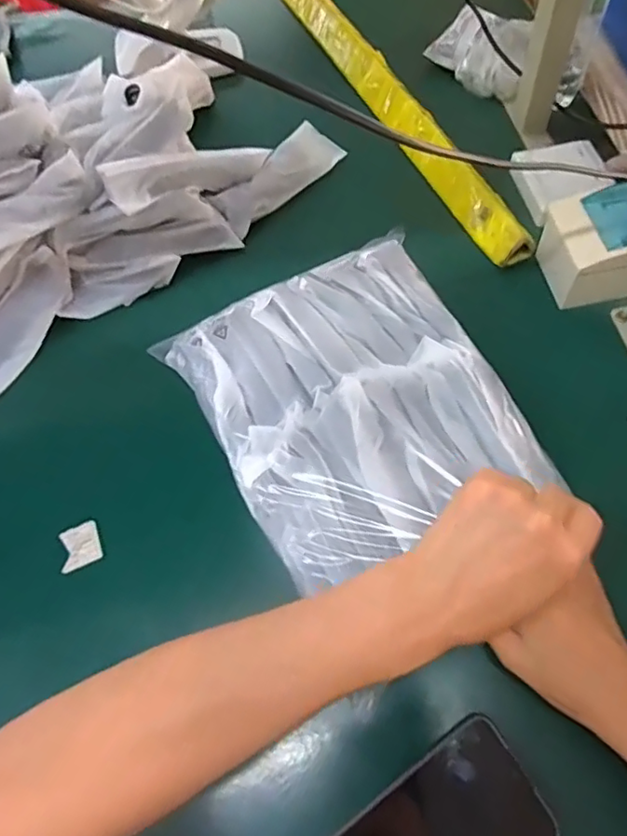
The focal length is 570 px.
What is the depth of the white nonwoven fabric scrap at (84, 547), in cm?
41.1
